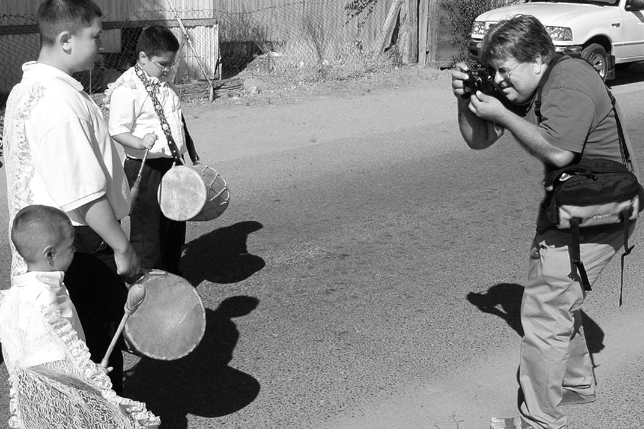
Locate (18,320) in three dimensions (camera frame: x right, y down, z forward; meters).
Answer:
(-1.06, 0.37, 2.82)

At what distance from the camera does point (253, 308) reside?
514 centimetres

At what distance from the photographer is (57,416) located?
9.21 feet

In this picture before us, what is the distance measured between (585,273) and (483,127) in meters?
0.86

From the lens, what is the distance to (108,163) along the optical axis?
3217mm

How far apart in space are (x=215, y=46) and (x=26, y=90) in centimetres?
1019

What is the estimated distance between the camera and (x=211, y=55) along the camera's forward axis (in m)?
13.0

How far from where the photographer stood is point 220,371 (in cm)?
434

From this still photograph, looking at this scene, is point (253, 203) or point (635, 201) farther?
point (253, 203)

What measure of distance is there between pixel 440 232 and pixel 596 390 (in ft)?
8.23

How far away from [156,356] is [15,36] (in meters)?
9.35

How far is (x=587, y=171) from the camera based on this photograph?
11.2 ft

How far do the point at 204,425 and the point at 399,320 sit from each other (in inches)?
61.6

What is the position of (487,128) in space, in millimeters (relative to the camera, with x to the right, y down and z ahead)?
(791, -414, 3865)

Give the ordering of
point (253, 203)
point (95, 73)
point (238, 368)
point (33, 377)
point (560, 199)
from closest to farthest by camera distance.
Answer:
point (33, 377) < point (560, 199) < point (238, 368) < point (253, 203) < point (95, 73)

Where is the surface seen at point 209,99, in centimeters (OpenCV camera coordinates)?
(-160, -165, 1157)

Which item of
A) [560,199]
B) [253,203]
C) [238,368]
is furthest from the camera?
[253,203]

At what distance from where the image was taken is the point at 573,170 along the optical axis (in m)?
3.41

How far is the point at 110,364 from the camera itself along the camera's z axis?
3410 millimetres

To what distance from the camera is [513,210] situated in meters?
7.09

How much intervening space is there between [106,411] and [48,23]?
4.87ft

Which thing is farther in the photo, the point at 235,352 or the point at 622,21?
the point at 622,21

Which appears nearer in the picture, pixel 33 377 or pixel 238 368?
pixel 33 377
